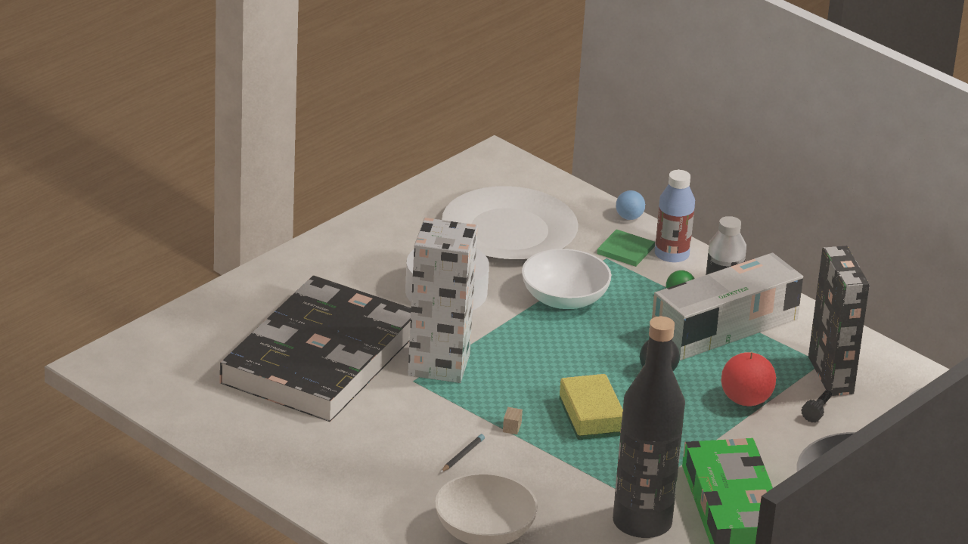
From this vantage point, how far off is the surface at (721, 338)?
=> ~440 centimeters
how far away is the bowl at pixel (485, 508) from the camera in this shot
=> ~407 centimeters
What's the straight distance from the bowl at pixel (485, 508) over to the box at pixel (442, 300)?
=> ~32 centimeters
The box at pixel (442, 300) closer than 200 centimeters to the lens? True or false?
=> false
